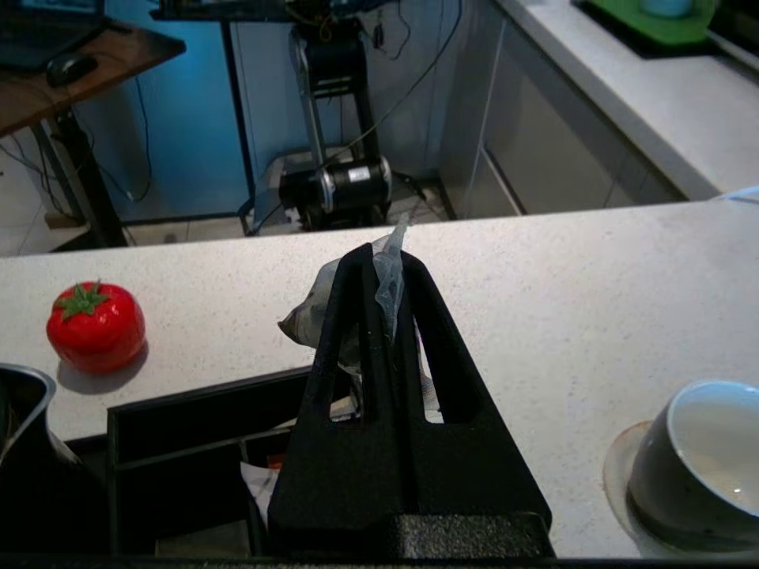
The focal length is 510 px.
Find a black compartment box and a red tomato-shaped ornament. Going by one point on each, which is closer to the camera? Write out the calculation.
Black compartment box: pixel (186, 435), depth ≈ 34.3 cm
Red tomato-shaped ornament: pixel (95, 321), depth ≈ 41.2 cm
Comparison: 34.3 < 41.2
Answer: black compartment box
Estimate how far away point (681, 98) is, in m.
0.75
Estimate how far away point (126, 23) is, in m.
1.25
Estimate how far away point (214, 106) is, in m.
1.56
